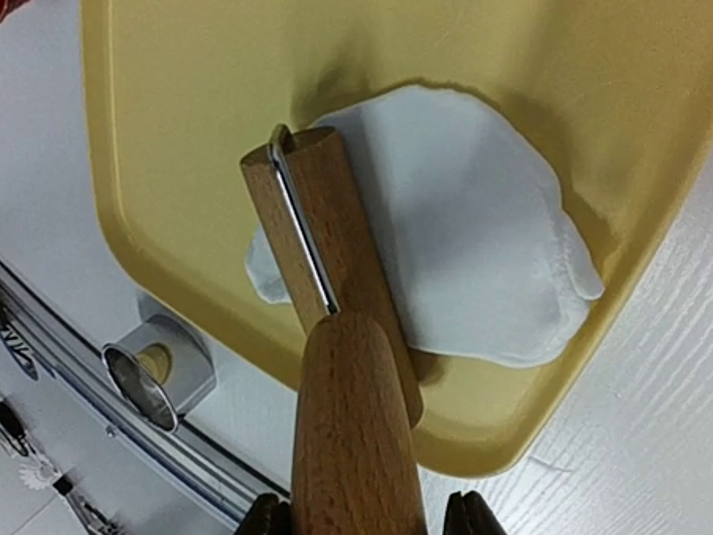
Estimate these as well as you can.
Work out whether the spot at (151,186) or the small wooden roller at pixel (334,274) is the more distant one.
the spot at (151,186)

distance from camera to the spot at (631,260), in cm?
13.2 centimeters

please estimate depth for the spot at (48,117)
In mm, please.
263 millimeters

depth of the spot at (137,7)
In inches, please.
7.2 inches

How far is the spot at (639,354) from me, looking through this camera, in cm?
14.5 centimeters

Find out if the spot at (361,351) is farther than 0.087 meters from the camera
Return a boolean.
true

